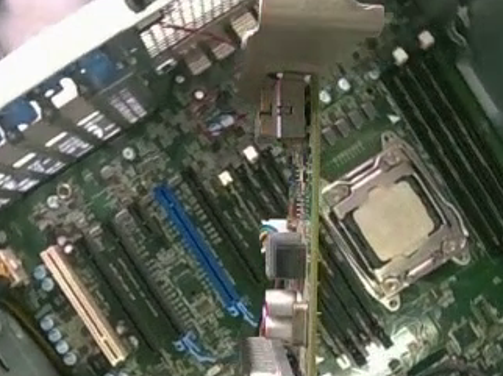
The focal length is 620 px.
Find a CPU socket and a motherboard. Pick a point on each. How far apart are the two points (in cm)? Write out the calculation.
CPU socket: at (394, 223), depth ≈ 39.7 cm
Motherboard: at (133, 255), depth ≈ 39.6 cm
Gap across the image ≈ 16.9 cm
Depth gap = 39.7 - 39.6 = 0.1 cm
Distance = √(gap across the image² + depth gap²) = √(16.9² + 0.1²) = 16.9 cm
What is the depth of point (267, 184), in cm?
40.0
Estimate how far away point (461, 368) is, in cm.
39.9
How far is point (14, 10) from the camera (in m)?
0.409
